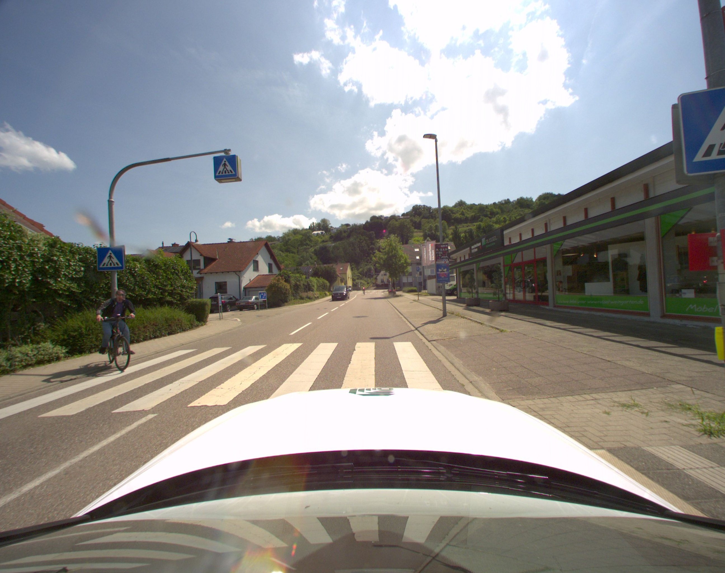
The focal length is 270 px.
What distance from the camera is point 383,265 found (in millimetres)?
36823

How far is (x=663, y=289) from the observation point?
7644 mm

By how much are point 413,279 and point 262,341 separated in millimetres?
50706

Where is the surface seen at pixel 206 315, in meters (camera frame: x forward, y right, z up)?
(13.43, -7.99, -1.49)

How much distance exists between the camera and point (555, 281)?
474 inches

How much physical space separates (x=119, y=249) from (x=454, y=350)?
10.6m

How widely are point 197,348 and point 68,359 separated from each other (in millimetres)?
2780

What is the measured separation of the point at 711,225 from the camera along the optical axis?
7933 millimetres

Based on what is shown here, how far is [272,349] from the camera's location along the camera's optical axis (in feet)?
22.7

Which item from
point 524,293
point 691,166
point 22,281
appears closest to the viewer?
point 691,166

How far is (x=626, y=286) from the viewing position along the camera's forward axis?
9541 mm

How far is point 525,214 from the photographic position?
12.8 m

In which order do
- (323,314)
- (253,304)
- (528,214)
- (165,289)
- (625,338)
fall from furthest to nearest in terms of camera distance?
(253,304) → (323,314) → (528,214) → (165,289) → (625,338)

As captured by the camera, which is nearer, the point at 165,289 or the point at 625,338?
the point at 625,338

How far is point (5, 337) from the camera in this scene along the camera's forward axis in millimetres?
6679

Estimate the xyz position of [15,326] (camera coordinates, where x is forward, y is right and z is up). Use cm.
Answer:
(679, -881, -104)

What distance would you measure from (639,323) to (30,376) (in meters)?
14.8

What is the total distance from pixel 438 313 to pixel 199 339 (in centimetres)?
1025

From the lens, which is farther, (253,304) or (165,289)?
(253,304)

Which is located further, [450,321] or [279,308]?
[279,308]

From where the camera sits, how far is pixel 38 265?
695 cm

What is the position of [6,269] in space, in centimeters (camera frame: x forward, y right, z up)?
(626, -834, 35)

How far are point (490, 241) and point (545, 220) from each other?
7.99 ft
